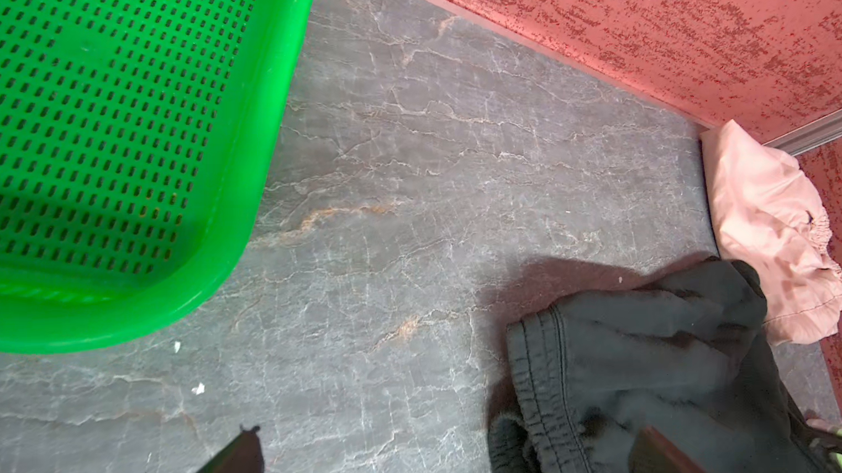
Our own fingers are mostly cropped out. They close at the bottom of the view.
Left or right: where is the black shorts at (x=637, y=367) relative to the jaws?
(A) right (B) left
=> (A)
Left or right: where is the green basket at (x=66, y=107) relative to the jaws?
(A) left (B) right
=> (A)
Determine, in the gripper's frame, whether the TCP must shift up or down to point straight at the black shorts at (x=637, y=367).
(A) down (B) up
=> (A)
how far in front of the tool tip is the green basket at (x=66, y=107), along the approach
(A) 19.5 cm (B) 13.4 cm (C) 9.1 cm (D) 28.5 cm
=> (A)
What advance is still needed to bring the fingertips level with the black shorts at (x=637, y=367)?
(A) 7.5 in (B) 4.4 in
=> (A)
